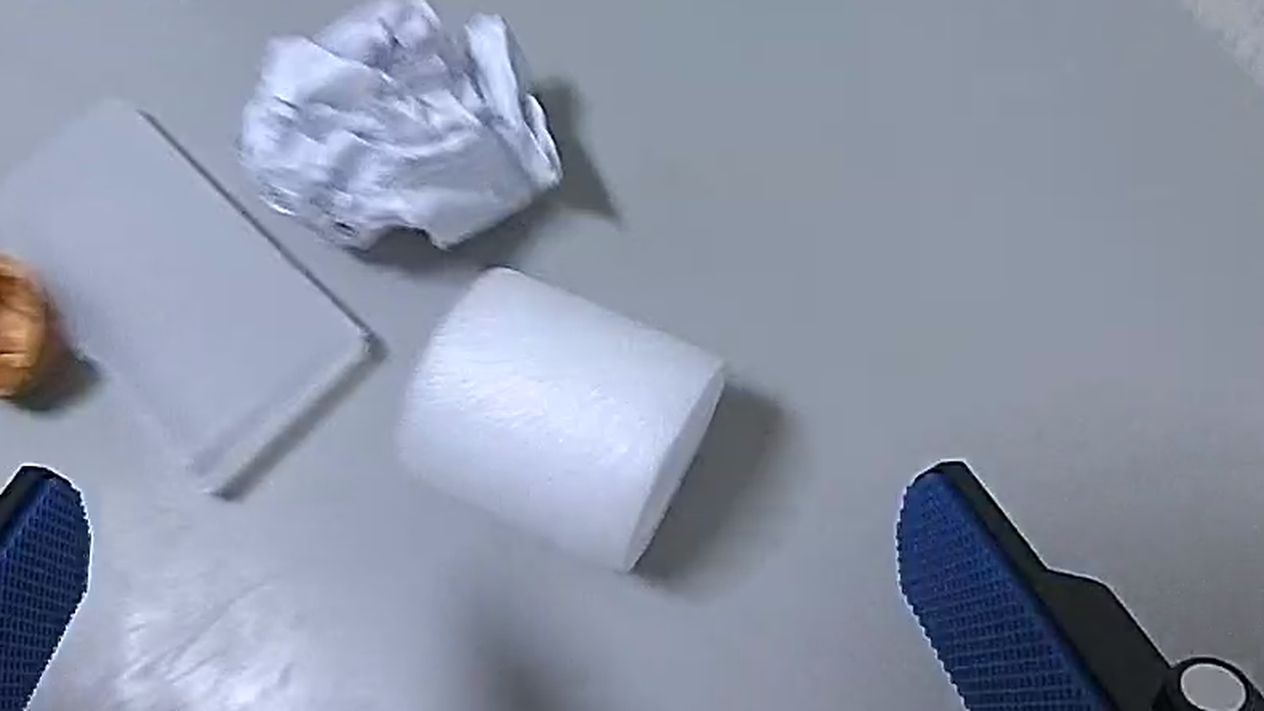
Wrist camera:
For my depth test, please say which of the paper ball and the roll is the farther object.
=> the paper ball
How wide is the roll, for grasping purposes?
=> 0.048 m
